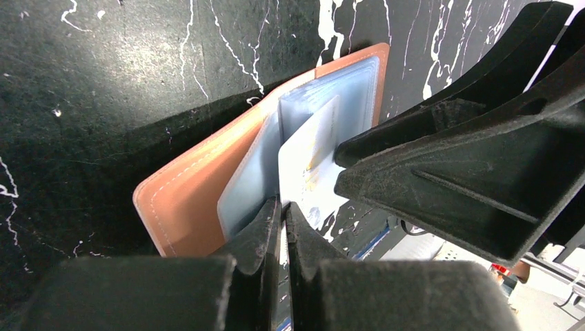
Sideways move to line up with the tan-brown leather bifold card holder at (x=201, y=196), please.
left by 3.1 cm
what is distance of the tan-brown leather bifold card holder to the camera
11.5 cm
